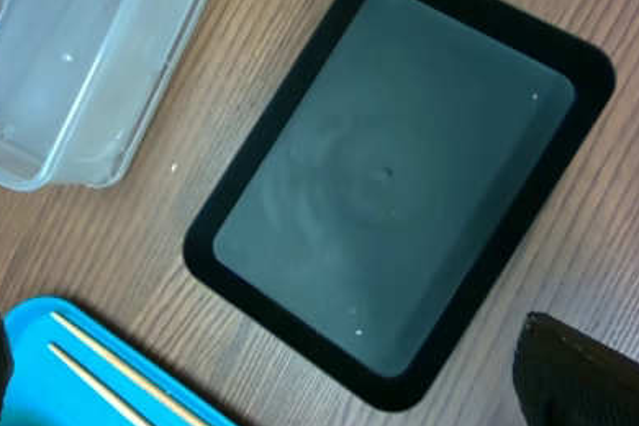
In this image, is the black tray narrower than 0.4 m? (yes/no)
yes

How much distance lies between the chopstick at (72, 328) and the black tray at (436, 128), point to point (m)?
~0.317 m

